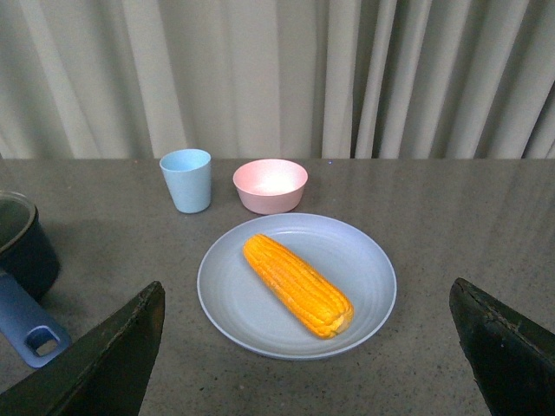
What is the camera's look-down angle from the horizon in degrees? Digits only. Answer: 33
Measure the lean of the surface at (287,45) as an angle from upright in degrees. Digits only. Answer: 1
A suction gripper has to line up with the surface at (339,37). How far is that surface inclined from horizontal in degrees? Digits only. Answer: 87
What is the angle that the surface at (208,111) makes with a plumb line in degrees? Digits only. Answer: 2
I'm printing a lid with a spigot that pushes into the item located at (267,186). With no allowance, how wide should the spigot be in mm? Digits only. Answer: 104
